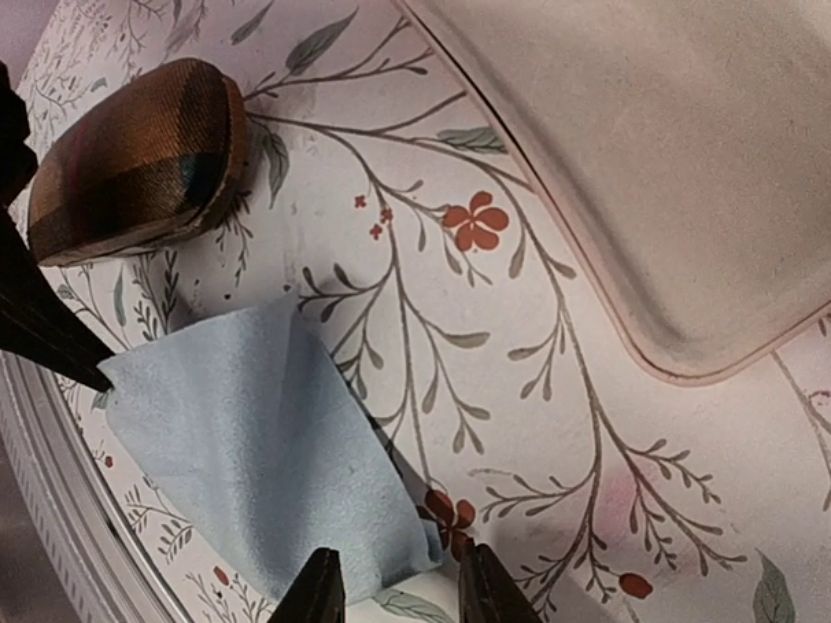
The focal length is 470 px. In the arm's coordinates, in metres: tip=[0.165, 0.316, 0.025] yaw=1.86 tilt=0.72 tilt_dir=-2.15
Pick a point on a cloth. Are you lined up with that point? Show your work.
Cloth: pixel (270, 439)
Spot straight below the gripper: (430, 544)
Error right in the image ≈ -0.035 m
Error up in the image ≈ 0.026 m
Image right, in the arm's axes = (cos(yaw), sin(yaw)) = (cos(1.86), sin(1.86)) = (-0.285, 0.958)
Image up, in the arm's axes = (-sin(yaw), cos(yaw)) = (-0.958, -0.285)
Move = error right × image right + error up × image up = -0.035 × (-0.285, 0.958) + 0.026 × (-0.958, -0.285) = (-0.015, -0.041) m
New position = tip + move = (0.165, 0.316) + (-0.015, -0.041) = (0.150, 0.275) m
Length of the move = √((-0.015)² + (-0.041)²) = 0.044 m
Lined up (within 0.02 m)? 0.044 ≥ 0.02, so no
